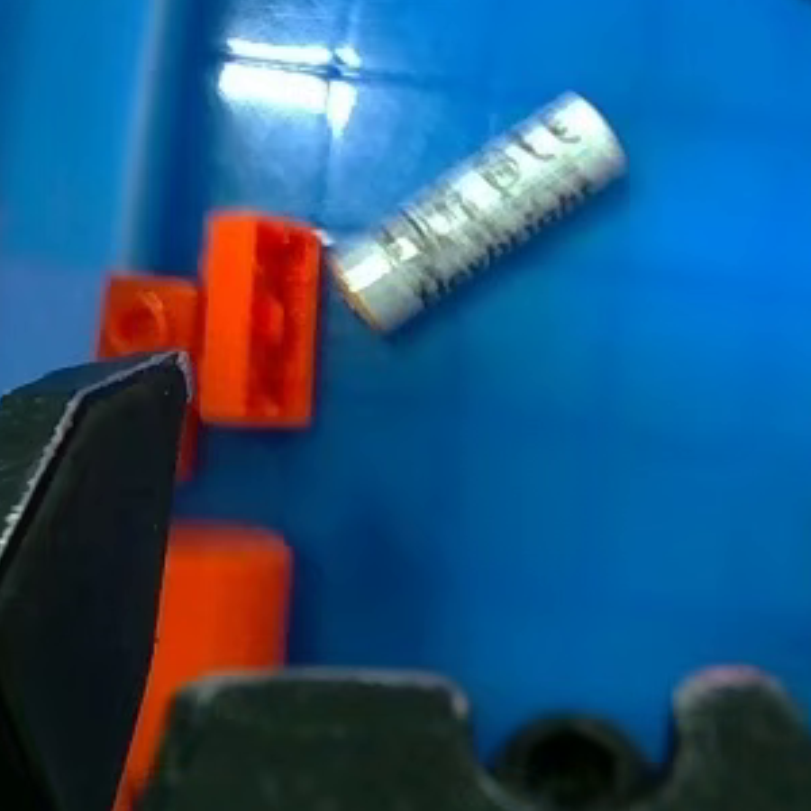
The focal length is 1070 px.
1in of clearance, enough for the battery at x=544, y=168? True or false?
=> True
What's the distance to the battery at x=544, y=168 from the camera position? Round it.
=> 15cm
